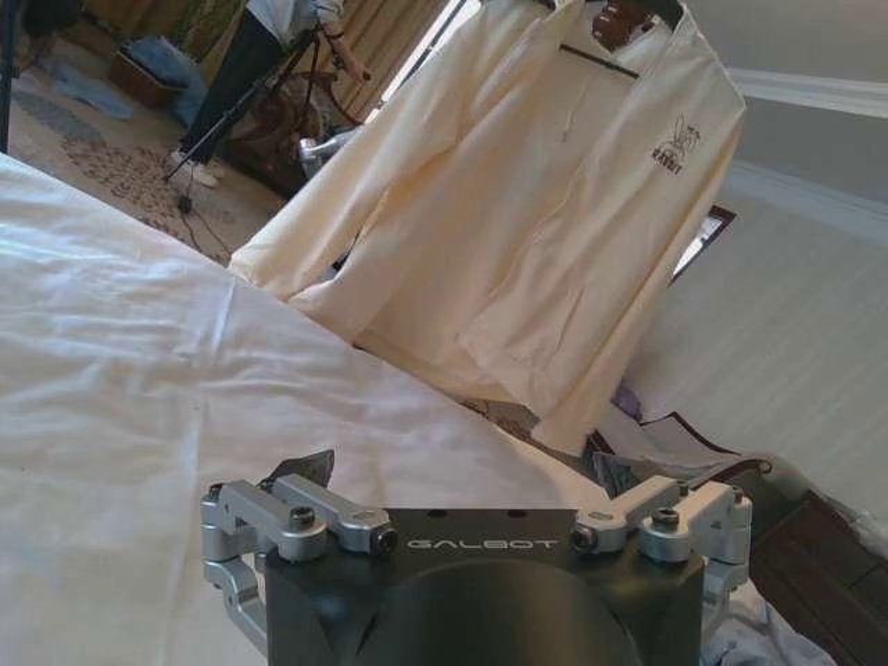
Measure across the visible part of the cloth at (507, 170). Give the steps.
Real span: about 51.6 cm
Opposite edges: (386, 106), (678, 261)
Span in pixels = sqrt((678 - 386)^2 + (261 - 106)^2) = 331 px
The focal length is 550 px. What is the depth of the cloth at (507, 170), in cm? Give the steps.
Depth = focal length * real span / span in pixels = 550 * 51.6 / 331 = 85.7 cm
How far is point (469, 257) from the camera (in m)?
0.886
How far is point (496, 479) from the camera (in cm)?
84.3
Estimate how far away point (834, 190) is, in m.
3.723
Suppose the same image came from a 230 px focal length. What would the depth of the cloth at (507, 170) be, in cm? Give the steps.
Depth = focal length * real span / span in pixels = 230 * 51.6 / 331 = 35.9 cm
